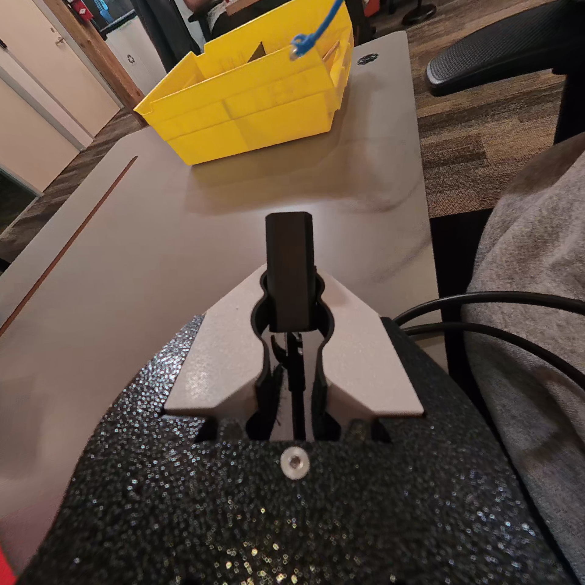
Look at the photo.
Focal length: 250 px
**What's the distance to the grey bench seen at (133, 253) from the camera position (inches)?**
14.3 in.

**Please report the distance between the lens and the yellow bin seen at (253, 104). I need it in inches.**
12.9 in.

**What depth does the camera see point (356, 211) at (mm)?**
255 mm.

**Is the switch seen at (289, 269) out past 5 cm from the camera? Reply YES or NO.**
YES.

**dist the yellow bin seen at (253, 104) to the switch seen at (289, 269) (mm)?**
332 mm.

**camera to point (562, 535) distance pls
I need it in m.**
0.142 m.

